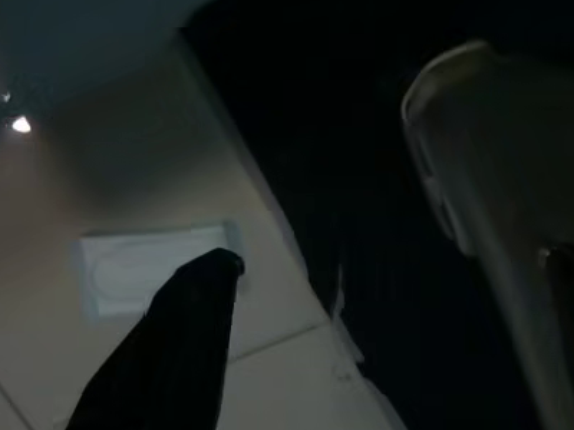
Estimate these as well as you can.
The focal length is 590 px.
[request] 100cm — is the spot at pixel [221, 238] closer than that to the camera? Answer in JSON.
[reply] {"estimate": true}
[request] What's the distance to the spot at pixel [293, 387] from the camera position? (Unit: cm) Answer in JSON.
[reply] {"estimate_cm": 72.1}
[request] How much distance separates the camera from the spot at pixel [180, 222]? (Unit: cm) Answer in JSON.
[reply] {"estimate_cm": 66.3}
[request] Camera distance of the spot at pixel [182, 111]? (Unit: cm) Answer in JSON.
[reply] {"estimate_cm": 62.3}
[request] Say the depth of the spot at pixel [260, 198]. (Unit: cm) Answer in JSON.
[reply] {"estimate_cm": 64.7}
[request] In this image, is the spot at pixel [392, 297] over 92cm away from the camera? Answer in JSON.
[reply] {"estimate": false}
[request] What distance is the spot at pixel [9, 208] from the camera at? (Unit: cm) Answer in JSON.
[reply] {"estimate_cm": 67.2}
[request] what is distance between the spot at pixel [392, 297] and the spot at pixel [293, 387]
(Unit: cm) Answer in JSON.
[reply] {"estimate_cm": 17.0}
